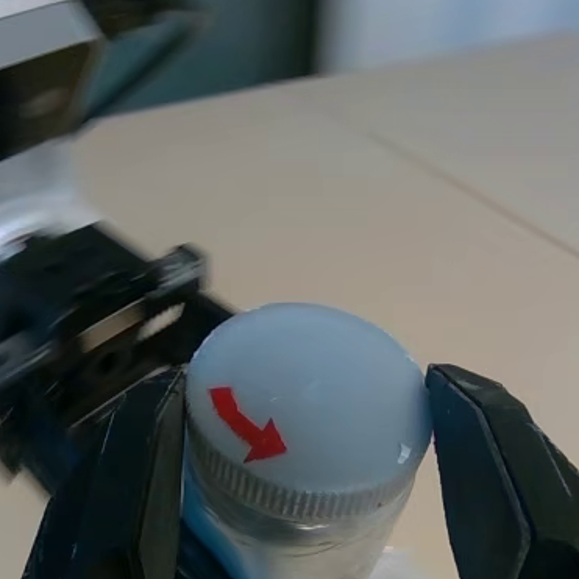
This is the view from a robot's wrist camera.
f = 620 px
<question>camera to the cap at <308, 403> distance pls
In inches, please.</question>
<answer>Approx. 4.9 inches</answer>
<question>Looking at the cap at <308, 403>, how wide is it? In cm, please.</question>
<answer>Approx. 4.8 centimetres</answer>
